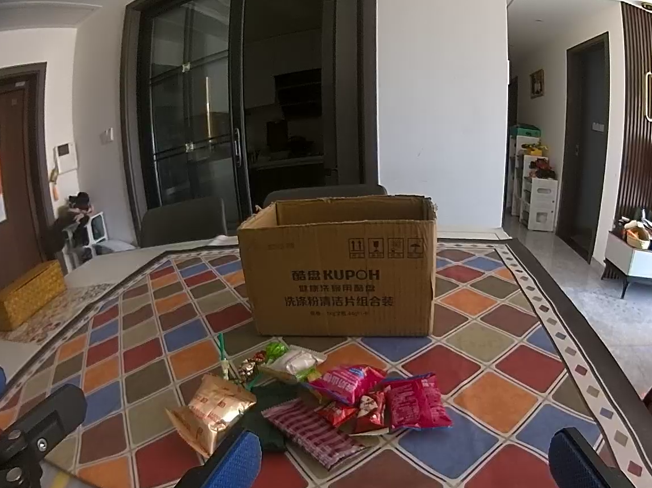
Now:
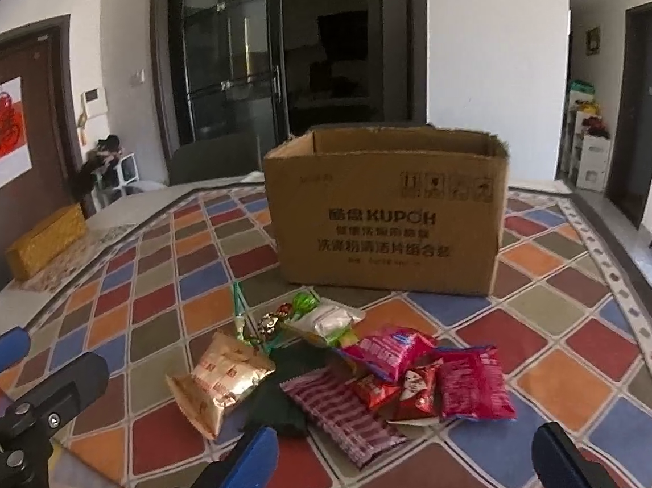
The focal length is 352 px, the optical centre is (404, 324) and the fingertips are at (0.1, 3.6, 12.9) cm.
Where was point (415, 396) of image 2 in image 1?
[368, 414]
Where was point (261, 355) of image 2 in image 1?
[244, 391]
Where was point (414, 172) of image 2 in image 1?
[359, 238]
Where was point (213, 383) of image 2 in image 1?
[207, 412]
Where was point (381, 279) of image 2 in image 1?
[338, 328]
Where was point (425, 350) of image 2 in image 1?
[376, 380]
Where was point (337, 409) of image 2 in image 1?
[308, 428]
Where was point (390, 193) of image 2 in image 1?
[341, 256]
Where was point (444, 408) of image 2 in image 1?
[393, 421]
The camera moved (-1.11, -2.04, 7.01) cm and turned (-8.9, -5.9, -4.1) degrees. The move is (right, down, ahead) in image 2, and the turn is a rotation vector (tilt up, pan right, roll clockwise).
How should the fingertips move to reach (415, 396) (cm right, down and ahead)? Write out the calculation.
In image 1: (368, 414)
Lens distortion: small
Corrected for the turn = (368, 414) rotated by (8.9, 5.9, 4.1) degrees = (401, 356)
Disparity in y = 356 - 396 = -40 px
Pixels from centre = 356 - 324 = 32 px
Depth = (focal length × move down - pixels from centre × move ahead) / disparity = (352 × (-2.04) - 32 × 7.01) / (-40) = (-718.08 - 224.32) / (-40) = -942.4 / (-40) = 23.6 cm
Right of the camera = (x - centre x) × depth / focal length = (415 - 404) × 23.6 / 352 = 0.7 cm
Down from the camera = (y - centre y) × depth / focal length = (396 - 324) × 23.6 / 352 = 4.8 cm
From the fingertips = (right, down, depth) - fingertips = (0.7, 4.8, 23.6) - (0.1, 3.6, 12.9) = (0.6, 1.2, 10.7) cm
If I closed now, would that point be between the fingertips? no
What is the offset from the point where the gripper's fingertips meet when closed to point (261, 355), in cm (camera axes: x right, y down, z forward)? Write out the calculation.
In image 1: (244, 391)
Lens distortion: too large to triangulate
Depth ≈ 26.7 cm
Right of the camera ≈ -11.6 cm
Down from the camera ≈ 2.5 cm
From the fingertips = (right, down, depth) - fingertips = (-11.6, 2.5, 26.7) - (0.1, 3.6, 12.9) = (-11.7, -1.1, 13.8) cm
If I closed now, would that point be between the fingertips? no
